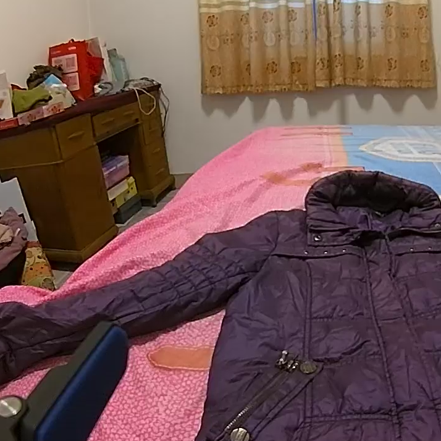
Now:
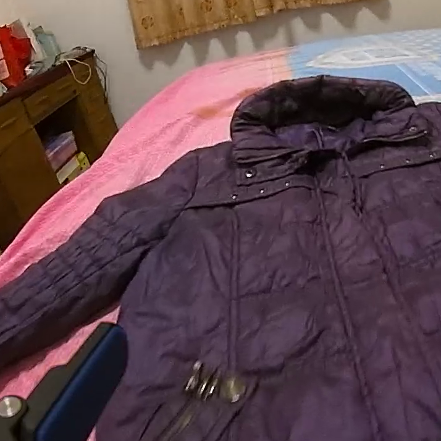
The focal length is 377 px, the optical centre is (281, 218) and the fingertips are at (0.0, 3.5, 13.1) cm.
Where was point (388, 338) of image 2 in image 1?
[403, 349]
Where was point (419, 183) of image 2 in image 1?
[435, 265]
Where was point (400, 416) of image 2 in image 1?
[406, 389]
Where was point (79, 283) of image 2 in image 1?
[194, 291]
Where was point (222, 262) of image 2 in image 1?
[301, 295]
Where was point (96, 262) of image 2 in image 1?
[208, 279]
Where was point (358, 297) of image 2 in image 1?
[387, 327]
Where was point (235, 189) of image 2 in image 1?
[306, 248]
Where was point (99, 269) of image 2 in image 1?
[210, 284]
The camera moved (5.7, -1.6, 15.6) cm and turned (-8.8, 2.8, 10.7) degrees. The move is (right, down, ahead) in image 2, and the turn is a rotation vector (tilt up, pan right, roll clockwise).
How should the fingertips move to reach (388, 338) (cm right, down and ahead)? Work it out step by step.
Match in image 1: (403, 349)
Lens distortion: too large to triangulate
Estimated depth ≈ 20.1 cm
Right of the camera ≈ 6.1 cm
Down from the camera ≈ 6.8 cm
Offset = (right, down, depth) - fingertips = (6.1, 6.8, 20.1) - (0.0, 3.5, 13.1) = (6.1, 3.3, 7.0) cm
Between the fingers? no
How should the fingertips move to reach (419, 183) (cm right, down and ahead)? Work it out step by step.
Match in image 1: (435, 265)
Lens distortion: too large to triangulate
Estimated depth ≈ 32.9 cm
Right of the camera ≈ 12.7 cm
Down from the camera ≈ -3.3 cm
Offset = (right, down, depth) - fingertips = (12.7, -3.3, 32.9) - (0.0, 3.5, 13.1) = (12.7, -6.8, 19.8) cm
Between the fingers? no
